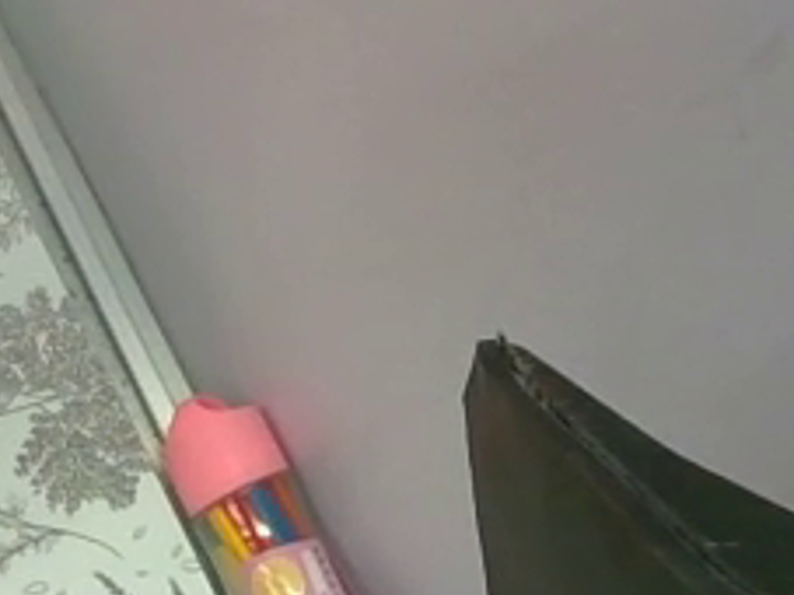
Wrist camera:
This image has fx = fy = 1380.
Based on the image, is the pink cap located at (222,446) less than 0.03 metres across? nope
right or left: to end up in the horizontal centre of the frame, which way does the pink cap located at (222,446) move? right
